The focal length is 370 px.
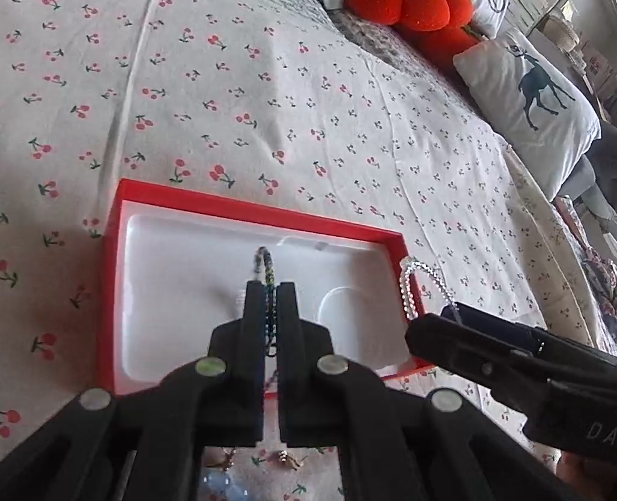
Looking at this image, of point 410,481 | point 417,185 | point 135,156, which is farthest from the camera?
point 417,185

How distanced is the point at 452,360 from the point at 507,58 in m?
0.854

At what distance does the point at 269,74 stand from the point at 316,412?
306 millimetres

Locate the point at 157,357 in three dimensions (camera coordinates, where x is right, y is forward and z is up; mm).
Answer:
(-60, 137, -45)

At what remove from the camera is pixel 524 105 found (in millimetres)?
687

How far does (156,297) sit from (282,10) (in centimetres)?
38.3

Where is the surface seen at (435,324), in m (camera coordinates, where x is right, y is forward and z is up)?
(0.051, 0.140, -0.030)

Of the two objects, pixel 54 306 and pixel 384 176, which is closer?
pixel 54 306

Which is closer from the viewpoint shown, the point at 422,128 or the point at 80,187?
the point at 80,187

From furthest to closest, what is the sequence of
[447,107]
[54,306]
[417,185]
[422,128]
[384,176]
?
[447,107] → [422,128] → [417,185] → [384,176] → [54,306]

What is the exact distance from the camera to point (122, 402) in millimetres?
71

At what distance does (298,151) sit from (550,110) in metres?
0.722

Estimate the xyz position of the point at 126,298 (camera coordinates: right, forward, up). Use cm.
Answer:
(-7.3, 13.7, -2.1)

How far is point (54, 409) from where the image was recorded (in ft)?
0.403

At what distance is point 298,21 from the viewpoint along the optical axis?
383mm

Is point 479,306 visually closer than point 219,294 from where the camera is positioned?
No

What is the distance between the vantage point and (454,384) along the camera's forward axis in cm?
28.2

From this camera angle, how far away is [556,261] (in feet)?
1.604

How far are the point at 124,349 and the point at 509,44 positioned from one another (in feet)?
3.295

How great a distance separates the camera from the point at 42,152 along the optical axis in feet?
0.547

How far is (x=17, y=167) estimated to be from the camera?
0.501ft

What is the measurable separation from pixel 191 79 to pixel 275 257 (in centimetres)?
17.5

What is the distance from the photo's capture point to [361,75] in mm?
416
